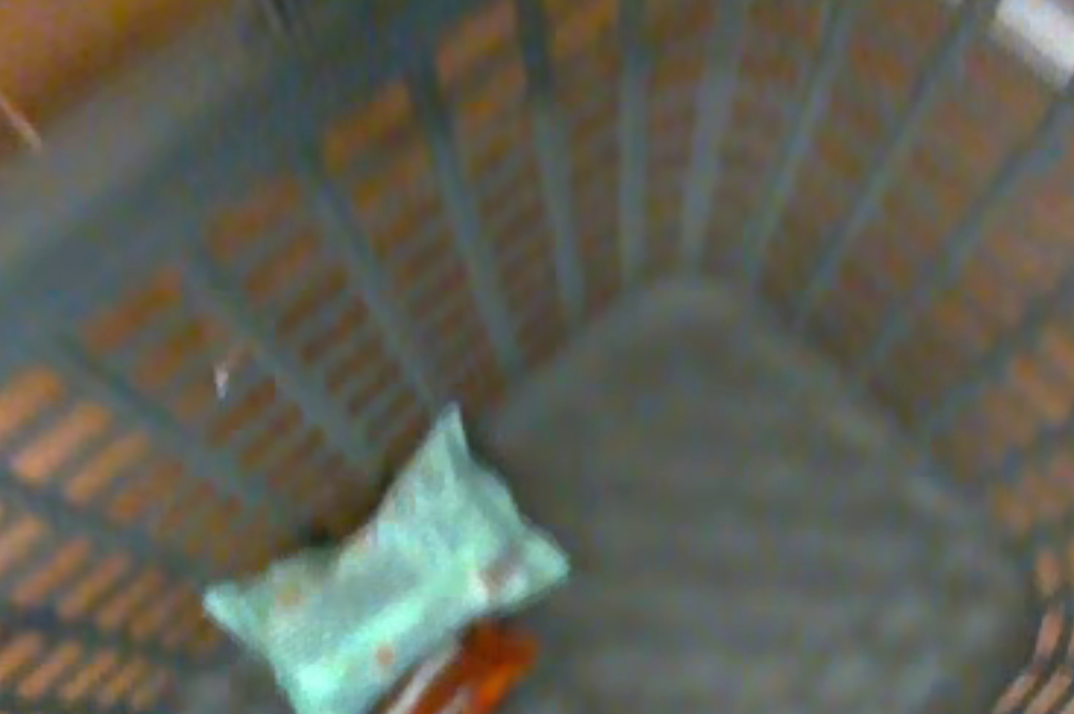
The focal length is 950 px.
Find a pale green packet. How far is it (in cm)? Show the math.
Position in the image: (343, 615)
Opposite edges: (273, 666), (508, 492)
Size in the image = √((508 - 273)² + (666 - 492)²) = 292 px
Actual size ≈ 11.5 cm
Depth = focal length × actual size / size in the image = 950 × 11.5 / 292 = 37.4 cm
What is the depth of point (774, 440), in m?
0.420
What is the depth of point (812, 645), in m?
0.398
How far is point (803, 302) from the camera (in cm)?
40.1
